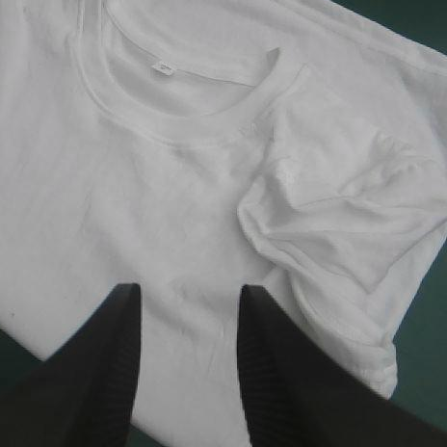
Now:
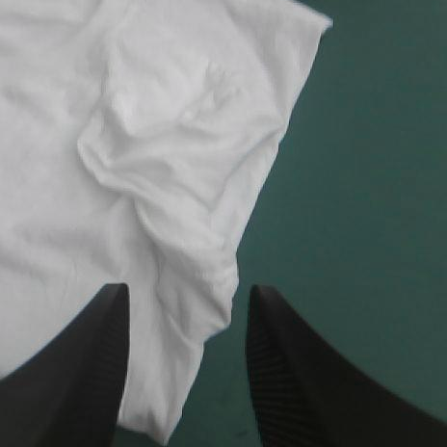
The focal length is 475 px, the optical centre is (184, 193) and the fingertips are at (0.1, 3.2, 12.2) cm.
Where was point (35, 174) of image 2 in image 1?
[195, 232]
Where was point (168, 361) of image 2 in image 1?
out of view
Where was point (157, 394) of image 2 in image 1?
out of view
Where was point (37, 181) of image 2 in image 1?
[196, 239]
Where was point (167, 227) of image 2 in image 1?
[323, 309]
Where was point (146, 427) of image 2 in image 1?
out of view
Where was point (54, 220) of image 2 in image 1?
[209, 280]
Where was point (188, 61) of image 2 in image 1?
[355, 129]
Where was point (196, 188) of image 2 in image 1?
[357, 271]
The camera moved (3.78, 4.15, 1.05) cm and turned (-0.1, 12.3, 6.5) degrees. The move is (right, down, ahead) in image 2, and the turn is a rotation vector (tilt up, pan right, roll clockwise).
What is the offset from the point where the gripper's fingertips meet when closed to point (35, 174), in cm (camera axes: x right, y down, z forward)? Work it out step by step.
In image 1: (195, 232)
Lens distortion: small
Corrected for the turn = (195, 232) rotated by (0.1, -12.3, -6.5) degrees = (97, 236)
Disparity in x = 97 − 35 = 62 px
Pixels from centre = 97 − 184 = -87 px
Depth = (focal length × move right − pixels from centre × move ahead) / disparity = (475 × 3.78 − (-87) × 1.05) / 62 = (1795.5 − (-91.35)) / 62 = 1886.85 / 62 = 30.4 cm
Right of the camera = (x − centre x) × depth / focal length = (35 − 184) × 30.4 / 475 = -9.5 cm
Down from the camera = (y − centre y) × depth / focal length = (174 − 193) × 30.4 / 475 = -1.2 cm
Offset = (right, down, depth) − fingertips = (-9.5, -1.2, 30.4) − (0.1, 3.2, 12.2) = (-9.6, -4.4, 18.2) cm
If I closed now, would that point be between the fingertips? no
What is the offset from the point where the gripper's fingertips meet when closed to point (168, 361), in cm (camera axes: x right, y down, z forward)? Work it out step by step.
In image 1: out of view, so can't triangulate
Estimated depth ≈ 27.6 cm
Right of the camera = (x − centre x) × depth / focal length = (168 − 184) × 27.6 / 475 = -0.9 cm
Down from the camera = (y − centre y) × depth / focal length = (361 − 193) × 27.6 / 475 = 9.8 cm
Offset = (right, down, depth) − fingertips = (-0.9, 9.8, 27.6) − (0.1, 3.2, 12.2) = (-1.0, 6.6, 15.4) cm
If I closed now, would that point be between the fingertips? no
